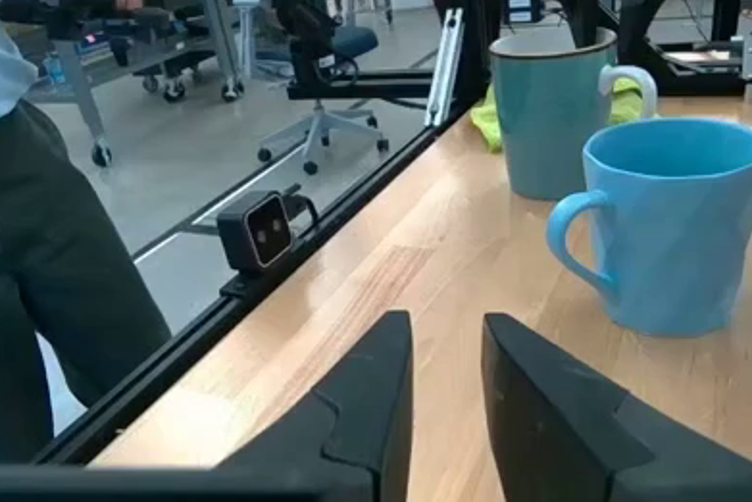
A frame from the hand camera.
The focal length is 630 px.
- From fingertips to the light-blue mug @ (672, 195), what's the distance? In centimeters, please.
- 22 centimeters
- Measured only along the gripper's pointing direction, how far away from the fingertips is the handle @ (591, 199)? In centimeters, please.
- 21 centimeters
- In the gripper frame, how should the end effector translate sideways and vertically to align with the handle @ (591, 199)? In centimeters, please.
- right: 9 centimeters, down: 4 centimeters
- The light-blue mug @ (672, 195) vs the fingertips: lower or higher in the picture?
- higher
